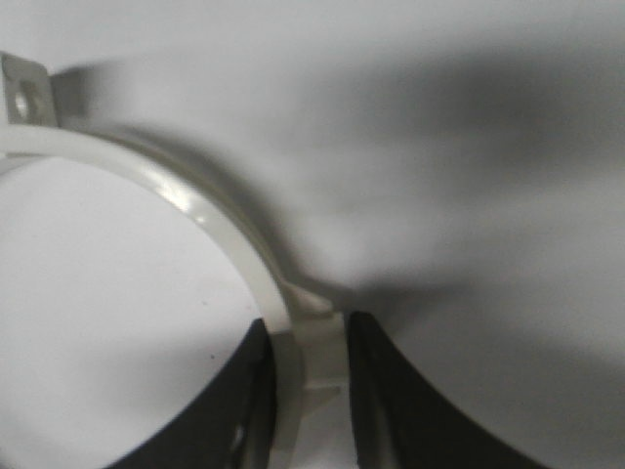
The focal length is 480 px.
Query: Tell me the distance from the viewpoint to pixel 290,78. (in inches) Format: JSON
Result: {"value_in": 4.5}
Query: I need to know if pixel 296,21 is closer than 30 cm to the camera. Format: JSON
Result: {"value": true}
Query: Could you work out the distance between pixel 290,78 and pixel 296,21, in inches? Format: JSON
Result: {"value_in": 0.5}
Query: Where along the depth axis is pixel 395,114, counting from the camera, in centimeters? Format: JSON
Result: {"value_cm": 11.4}
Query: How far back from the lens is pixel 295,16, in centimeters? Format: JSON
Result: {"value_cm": 11.4}
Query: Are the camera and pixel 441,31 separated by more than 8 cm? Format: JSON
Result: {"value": true}
